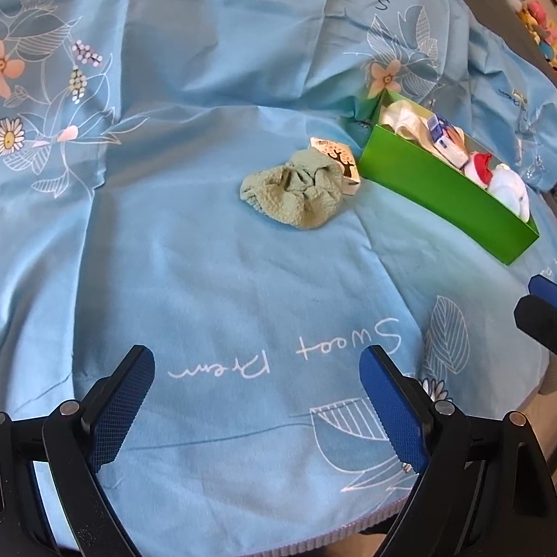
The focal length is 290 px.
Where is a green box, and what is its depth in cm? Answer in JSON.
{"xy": [394, 163], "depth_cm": 29.0}
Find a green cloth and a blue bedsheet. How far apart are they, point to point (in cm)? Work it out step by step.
Green cloth: pixel (301, 194), depth ≈ 25.0 cm
Blue bedsheet: pixel (139, 80), depth ≈ 29.9 cm
Gap in the image plane ≈ 26.6 cm
Depth gap = 29.9 - 25.0 = 4.9 cm
Total distance = √(gap in the image plane² + depth gap²) = √(26.6² + 4.9²) = 27.0 cm
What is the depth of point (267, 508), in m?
0.134
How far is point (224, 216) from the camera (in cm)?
25.7
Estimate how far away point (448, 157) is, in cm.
29.1
